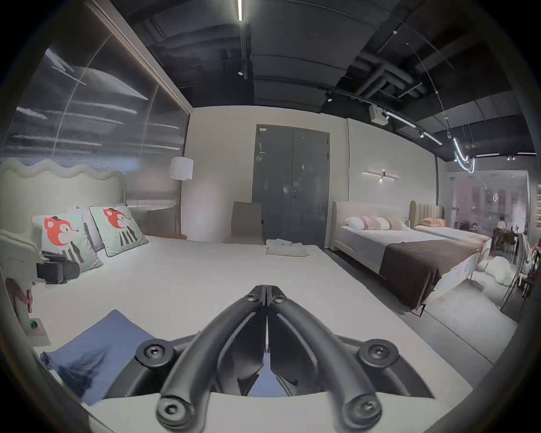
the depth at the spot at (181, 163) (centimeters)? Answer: 194.0
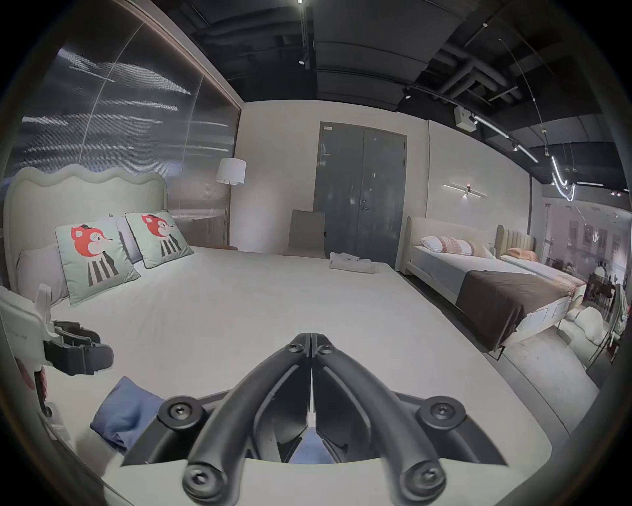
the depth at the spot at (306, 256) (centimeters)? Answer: 180.3
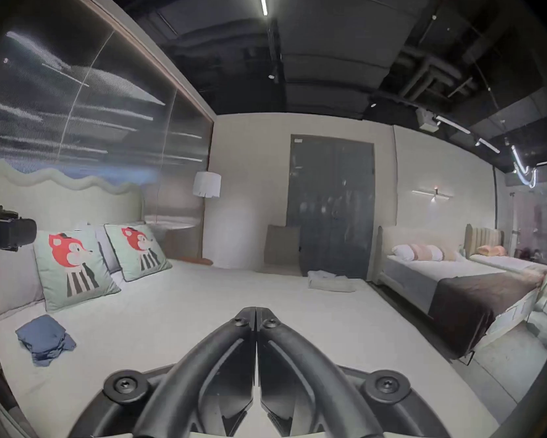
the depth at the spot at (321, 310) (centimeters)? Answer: 79.1
